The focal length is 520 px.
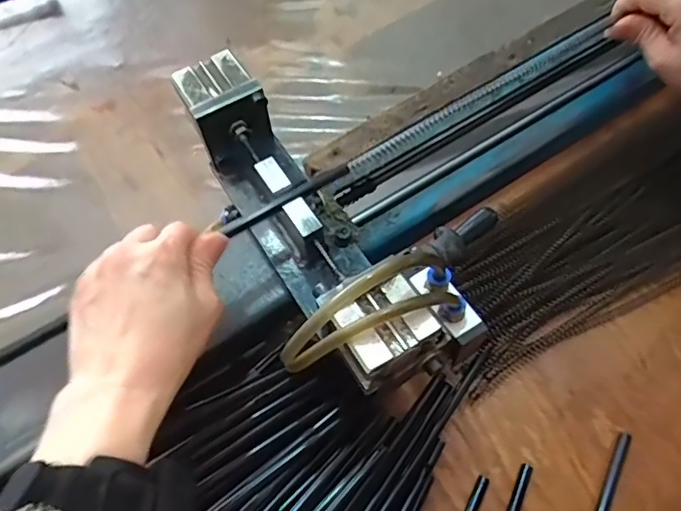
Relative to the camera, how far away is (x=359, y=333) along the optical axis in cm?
29.4

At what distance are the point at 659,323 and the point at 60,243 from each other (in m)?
0.560

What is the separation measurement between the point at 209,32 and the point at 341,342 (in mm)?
494

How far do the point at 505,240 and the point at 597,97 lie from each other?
0.500ft

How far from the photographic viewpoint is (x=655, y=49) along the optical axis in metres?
0.431

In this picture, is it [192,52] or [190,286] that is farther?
[192,52]

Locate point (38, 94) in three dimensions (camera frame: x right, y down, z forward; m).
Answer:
(-0.351, -0.188, 0.603)

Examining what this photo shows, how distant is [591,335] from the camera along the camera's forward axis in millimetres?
446

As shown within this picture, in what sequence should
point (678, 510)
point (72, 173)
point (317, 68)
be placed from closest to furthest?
point (678, 510) → point (72, 173) → point (317, 68)

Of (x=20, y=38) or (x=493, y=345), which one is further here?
(x=20, y=38)

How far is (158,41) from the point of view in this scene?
64.3 cm

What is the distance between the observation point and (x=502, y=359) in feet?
1.441

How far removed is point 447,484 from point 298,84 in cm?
44.1

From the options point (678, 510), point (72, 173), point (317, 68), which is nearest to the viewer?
point (678, 510)

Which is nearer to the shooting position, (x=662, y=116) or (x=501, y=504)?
(x=501, y=504)

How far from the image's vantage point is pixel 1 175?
547mm

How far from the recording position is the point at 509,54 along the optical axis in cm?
59.2

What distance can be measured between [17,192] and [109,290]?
0.346m

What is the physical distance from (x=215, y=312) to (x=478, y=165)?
0.264m

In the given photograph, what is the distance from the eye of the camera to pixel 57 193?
0.538 m

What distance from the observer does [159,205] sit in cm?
53.1

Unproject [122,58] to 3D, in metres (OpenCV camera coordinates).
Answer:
(-0.267, -0.241, 0.636)

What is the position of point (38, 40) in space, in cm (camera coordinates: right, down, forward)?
(-38.0, -27.1, 65.4)
